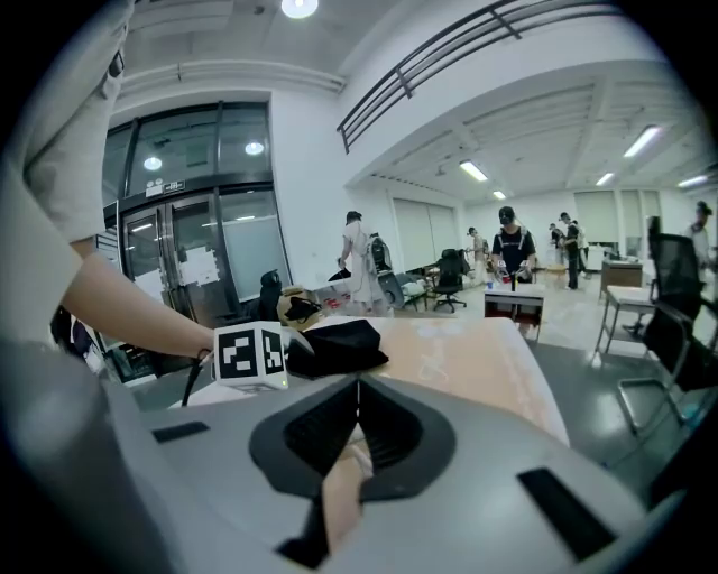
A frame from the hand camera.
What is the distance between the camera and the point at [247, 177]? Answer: 2.08 meters
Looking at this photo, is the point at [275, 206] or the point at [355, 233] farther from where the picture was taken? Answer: the point at [275, 206]
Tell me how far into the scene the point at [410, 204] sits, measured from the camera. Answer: 4.02 meters
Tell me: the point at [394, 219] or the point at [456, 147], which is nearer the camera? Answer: the point at [456, 147]
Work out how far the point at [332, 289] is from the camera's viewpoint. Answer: 2.38 meters
